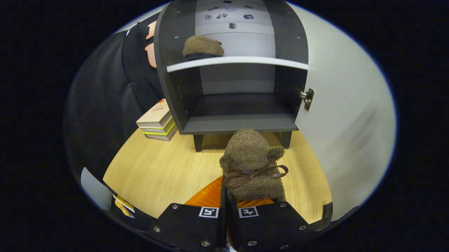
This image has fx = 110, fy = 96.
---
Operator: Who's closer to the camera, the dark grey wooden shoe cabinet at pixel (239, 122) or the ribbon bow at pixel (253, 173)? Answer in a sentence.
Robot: Of the dark grey wooden shoe cabinet at pixel (239, 122) and the ribbon bow at pixel (253, 173), the one in front from the camera's view is the ribbon bow.
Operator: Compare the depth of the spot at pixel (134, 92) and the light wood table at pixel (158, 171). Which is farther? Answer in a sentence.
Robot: Of the spot at pixel (134, 92) and the light wood table at pixel (158, 171), the one sitting further away is the spot at pixel (134, 92).
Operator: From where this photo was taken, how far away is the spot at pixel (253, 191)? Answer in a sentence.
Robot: From the lens, the spot at pixel (253, 191) is about 9.1 cm away.
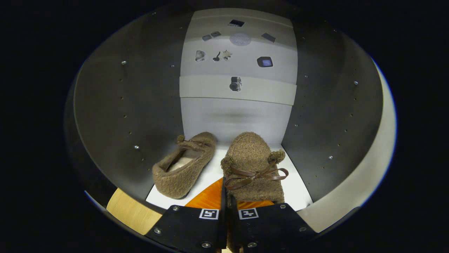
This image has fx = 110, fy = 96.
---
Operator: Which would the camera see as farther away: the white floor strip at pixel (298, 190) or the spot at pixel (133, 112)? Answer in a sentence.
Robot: Measured from the camera, the farther of the white floor strip at pixel (298, 190) and the spot at pixel (133, 112) is the white floor strip at pixel (298, 190).
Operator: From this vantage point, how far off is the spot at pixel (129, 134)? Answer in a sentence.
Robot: From the lens, the spot at pixel (129, 134) is about 14.0 cm away.
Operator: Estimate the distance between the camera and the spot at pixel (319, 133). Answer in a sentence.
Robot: Relative to the camera, the spot at pixel (319, 133) sits at a depth of 18.4 cm.
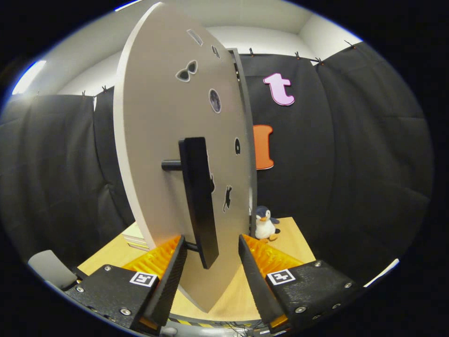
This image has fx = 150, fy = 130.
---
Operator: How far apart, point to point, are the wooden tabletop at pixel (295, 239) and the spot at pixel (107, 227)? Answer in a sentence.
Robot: The Euclidean distance from the wooden tabletop at pixel (295, 239) to the spot at pixel (107, 227) measures 136.0 cm.
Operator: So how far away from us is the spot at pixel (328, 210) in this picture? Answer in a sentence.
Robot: The camera is separated from the spot at pixel (328, 210) by 84.2 cm.
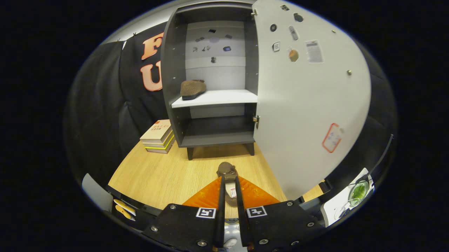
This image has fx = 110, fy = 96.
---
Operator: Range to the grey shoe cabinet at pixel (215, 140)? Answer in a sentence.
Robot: Looking through the camera, the grey shoe cabinet at pixel (215, 140) is about 47.1 cm away.
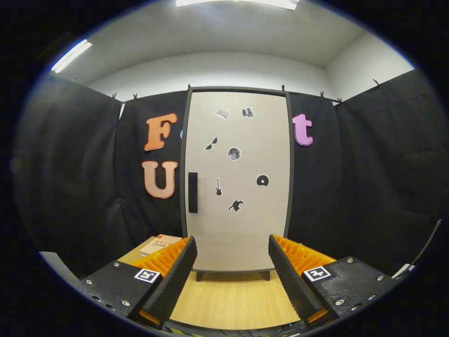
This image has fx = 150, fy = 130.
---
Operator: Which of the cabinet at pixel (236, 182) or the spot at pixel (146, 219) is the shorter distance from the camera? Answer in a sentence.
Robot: Out of the cabinet at pixel (236, 182) and the spot at pixel (146, 219), closest to the camera is the cabinet at pixel (236, 182).
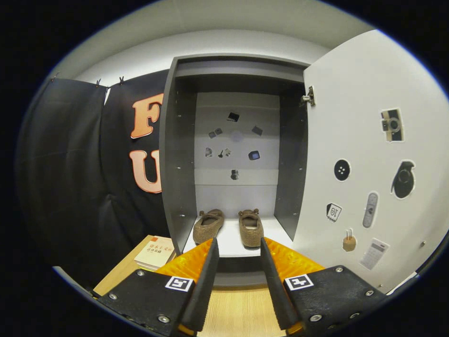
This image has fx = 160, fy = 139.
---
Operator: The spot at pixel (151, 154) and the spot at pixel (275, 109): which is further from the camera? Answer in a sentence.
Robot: Of the two, the spot at pixel (151, 154) and the spot at pixel (275, 109), the farther is the spot at pixel (151, 154).
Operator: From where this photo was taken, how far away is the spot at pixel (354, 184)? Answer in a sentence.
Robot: The z-distance from the camera to the spot at pixel (354, 184) is 18.1 cm.
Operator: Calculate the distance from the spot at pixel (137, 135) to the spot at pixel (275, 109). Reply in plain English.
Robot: Straight-line distance, the spot at pixel (137, 135) to the spot at pixel (275, 109): 76.6 cm.
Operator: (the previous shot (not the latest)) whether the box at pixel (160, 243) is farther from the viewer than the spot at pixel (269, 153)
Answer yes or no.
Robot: Yes
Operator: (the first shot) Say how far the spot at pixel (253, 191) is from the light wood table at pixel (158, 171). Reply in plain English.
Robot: Straight-line distance, the spot at pixel (253, 191) to the light wood table at pixel (158, 171): 34.2 cm.
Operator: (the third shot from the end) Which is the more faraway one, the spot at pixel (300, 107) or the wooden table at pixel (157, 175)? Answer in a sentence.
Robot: From the camera's viewpoint, the farther of the spot at pixel (300, 107) and the wooden table at pixel (157, 175) is the wooden table at pixel (157, 175).
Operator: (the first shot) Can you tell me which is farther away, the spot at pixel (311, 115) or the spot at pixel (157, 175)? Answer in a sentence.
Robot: Between the spot at pixel (311, 115) and the spot at pixel (157, 175), the greater distance from the camera belongs to the spot at pixel (157, 175).
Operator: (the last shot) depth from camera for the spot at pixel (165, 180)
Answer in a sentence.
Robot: The spot at pixel (165, 180) is at a depth of 32.9 cm.
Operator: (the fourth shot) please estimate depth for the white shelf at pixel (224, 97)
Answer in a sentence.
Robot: Measured from the camera, the white shelf at pixel (224, 97) is 41.8 cm away.
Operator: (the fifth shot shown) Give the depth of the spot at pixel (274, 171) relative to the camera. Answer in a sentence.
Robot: The spot at pixel (274, 171) sits 48.6 cm from the camera.
